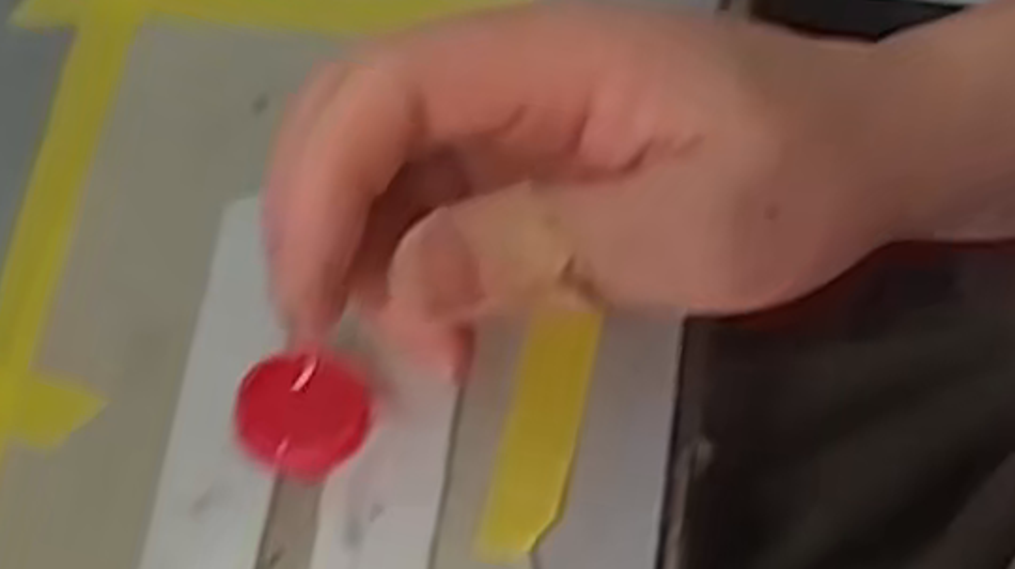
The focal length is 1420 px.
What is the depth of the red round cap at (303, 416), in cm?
30.1
